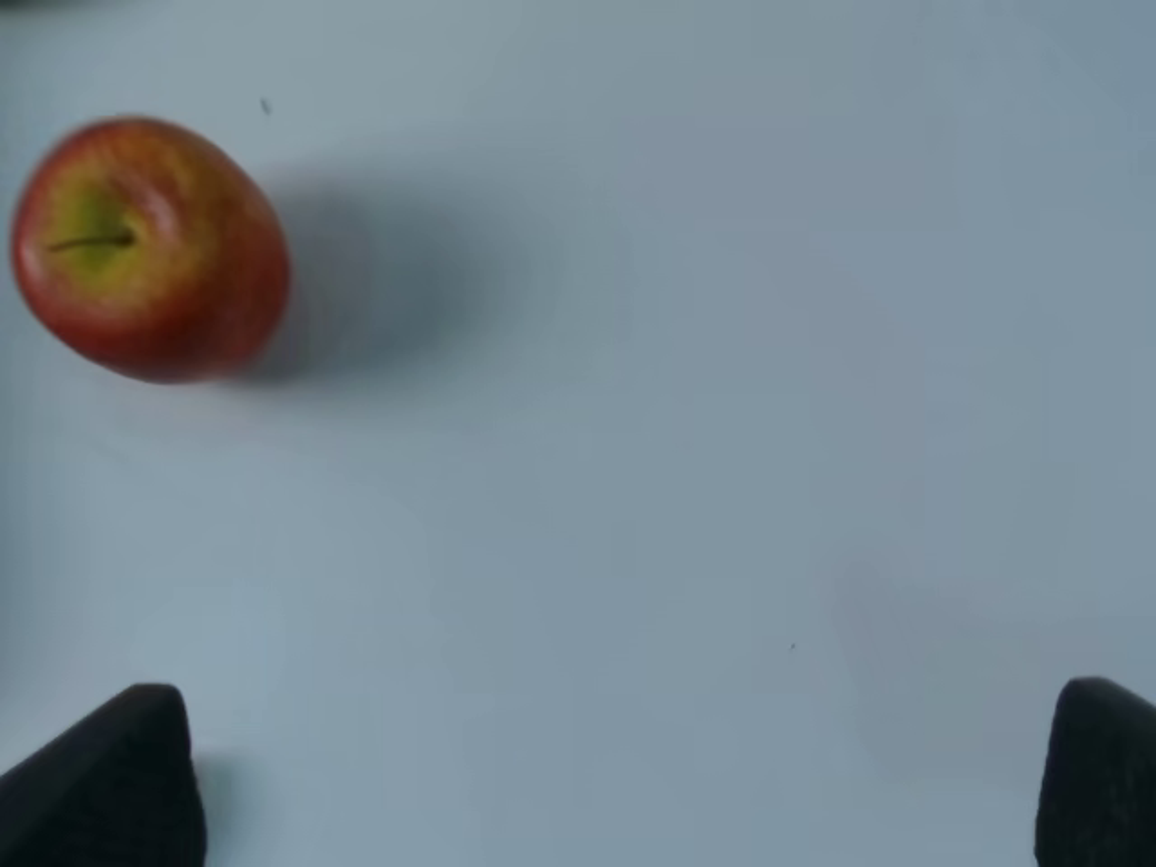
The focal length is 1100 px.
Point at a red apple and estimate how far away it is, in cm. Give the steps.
Pixel: (150, 248)
Endpoints: (98, 363), (209, 142)
Size in pixels = sqrt((209 - 98)^2 + (363 - 142)^2) = 247 px
Real size ≈ 7.5 cm
Depth = focal length * real size / size in pixels = 1100 * 7.5 / 247 = 33.4 cm
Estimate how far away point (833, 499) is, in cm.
38.9
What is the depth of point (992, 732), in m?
0.373
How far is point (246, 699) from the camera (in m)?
0.383
